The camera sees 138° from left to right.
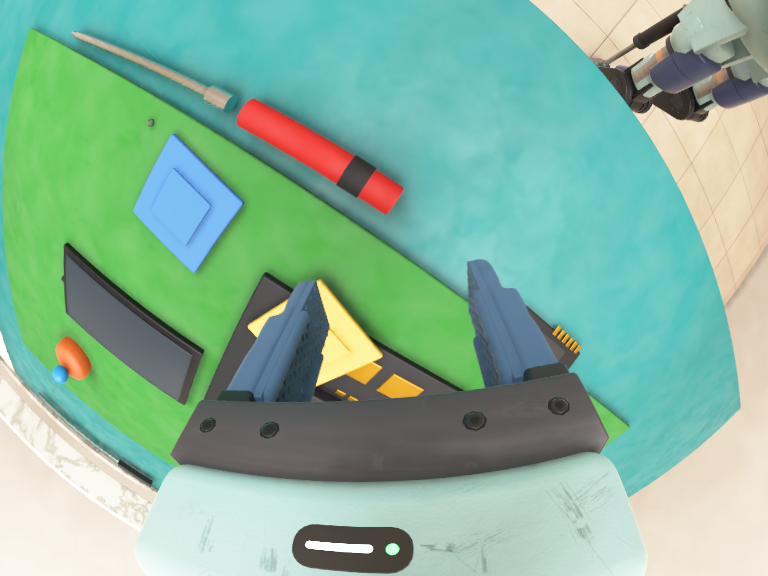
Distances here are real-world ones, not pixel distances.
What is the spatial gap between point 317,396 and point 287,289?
10.8 cm

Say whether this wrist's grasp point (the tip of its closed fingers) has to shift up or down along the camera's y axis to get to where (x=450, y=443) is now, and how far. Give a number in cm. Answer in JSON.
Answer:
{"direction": "down", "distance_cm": 2.5}

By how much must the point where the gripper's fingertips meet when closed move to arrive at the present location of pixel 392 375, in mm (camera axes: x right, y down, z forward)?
(3, 73, 122)

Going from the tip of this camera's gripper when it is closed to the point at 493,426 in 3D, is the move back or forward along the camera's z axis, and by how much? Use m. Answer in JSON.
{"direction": "back", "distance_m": 0.099}

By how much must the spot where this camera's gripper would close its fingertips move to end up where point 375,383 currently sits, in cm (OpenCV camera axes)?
(-1.3, 8.4, 13.0)

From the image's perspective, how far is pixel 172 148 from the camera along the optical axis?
0.19 metres

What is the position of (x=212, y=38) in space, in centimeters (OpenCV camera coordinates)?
(-12.5, -18.3, 16.0)

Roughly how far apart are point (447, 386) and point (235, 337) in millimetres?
200

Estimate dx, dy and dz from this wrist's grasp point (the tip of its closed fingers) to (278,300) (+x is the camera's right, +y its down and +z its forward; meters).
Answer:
(-0.089, 0.006, 0.092)

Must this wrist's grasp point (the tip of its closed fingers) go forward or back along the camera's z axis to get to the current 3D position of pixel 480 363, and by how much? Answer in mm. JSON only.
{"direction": "back", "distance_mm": 37}

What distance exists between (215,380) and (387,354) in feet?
0.63

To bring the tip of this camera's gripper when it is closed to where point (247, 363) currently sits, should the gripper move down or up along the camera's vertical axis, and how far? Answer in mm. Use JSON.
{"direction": "down", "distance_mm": 22}

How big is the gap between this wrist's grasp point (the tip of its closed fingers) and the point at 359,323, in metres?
0.11

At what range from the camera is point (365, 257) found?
0.763 feet

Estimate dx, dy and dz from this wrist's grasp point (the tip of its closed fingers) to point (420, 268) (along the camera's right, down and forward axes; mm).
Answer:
(22, -18, 82)

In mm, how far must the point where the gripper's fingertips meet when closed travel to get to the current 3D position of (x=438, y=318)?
111

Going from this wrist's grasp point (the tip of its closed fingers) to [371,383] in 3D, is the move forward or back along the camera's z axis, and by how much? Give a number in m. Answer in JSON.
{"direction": "forward", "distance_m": 0.130}

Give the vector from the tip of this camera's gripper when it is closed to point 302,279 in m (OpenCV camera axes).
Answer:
(-0.069, -0.010, 0.091)

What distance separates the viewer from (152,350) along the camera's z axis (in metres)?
0.28

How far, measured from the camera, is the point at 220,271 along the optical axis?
0.802 ft
